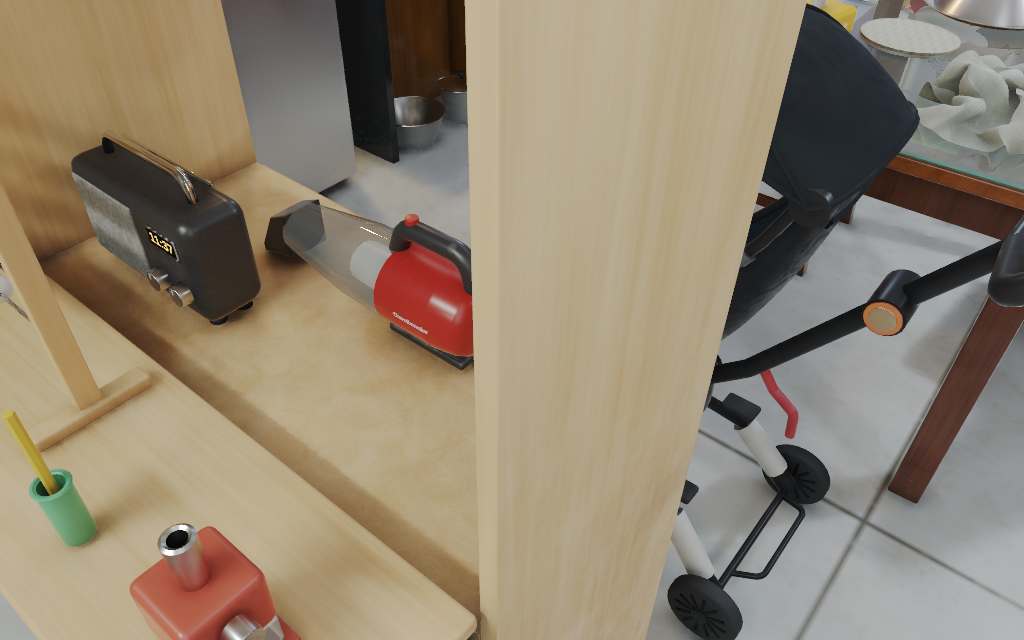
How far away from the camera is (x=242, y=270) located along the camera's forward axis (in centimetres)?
93.0

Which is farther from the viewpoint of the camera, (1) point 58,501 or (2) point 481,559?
(1) point 58,501

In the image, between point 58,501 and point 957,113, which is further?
point 957,113

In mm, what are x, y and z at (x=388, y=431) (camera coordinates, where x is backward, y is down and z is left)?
(-832, 119, 132)

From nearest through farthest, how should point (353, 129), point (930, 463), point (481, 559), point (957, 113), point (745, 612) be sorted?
point (481, 559), point (957, 113), point (745, 612), point (930, 463), point (353, 129)

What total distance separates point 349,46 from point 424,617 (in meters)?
2.318

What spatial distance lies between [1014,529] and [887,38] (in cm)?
106.2

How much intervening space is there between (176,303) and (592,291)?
24.13 inches

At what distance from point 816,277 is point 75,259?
1923mm

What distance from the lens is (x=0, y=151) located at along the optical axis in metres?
0.955

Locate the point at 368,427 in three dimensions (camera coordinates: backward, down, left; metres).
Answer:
(-0.836, 0.115, 0.154)

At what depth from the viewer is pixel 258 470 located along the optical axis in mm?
723

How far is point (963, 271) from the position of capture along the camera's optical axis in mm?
1006

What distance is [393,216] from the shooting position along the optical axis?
2496 mm

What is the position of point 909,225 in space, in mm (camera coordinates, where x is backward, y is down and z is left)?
(-2497, -302, -1272)

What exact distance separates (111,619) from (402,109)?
2524mm

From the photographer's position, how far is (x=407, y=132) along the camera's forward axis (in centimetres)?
275.7

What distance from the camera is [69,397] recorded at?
29.55 inches

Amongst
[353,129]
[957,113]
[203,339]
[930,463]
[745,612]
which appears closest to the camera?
[203,339]

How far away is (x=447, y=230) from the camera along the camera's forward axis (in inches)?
96.08

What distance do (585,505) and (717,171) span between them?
299 millimetres

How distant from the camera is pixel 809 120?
0.934 metres
